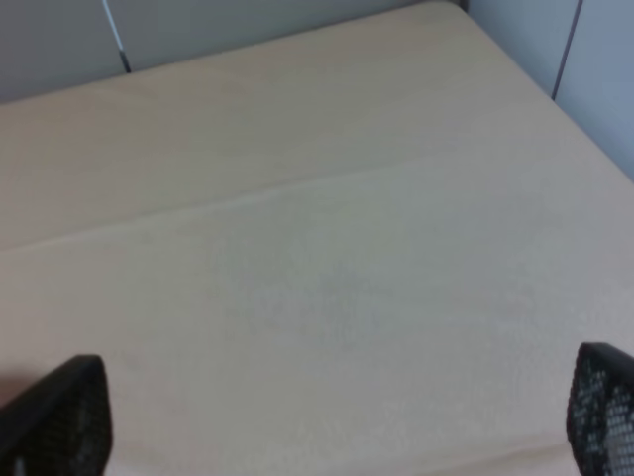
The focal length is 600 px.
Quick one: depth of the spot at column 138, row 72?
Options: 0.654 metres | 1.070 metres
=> 0.654 metres
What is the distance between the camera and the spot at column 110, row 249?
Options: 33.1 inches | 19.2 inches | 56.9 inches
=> 19.2 inches
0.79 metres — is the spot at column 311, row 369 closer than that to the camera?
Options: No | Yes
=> Yes
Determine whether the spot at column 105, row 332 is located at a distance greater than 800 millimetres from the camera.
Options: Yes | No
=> No
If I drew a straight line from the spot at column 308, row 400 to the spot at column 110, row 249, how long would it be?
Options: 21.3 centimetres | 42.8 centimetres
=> 21.3 centimetres
